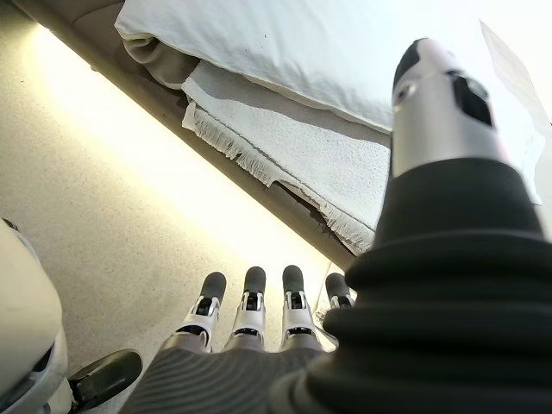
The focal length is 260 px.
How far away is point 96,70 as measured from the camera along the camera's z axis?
61.0 centimetres

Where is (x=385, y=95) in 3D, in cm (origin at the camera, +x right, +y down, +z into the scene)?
(19.5, -20.0, 46.5)

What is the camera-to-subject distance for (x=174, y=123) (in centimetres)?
57.5

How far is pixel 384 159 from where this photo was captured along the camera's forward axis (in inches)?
20.62

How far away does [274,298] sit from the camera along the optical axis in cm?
62.2

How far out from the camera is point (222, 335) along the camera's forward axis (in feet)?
1.793

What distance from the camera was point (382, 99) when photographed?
46.5 centimetres

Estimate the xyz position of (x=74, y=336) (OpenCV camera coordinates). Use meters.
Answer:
(-0.335, 0.212, 0.447)

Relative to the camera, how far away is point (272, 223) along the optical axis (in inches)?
26.94

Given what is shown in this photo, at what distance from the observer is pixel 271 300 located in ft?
2.021

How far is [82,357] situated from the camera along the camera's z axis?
0.444m
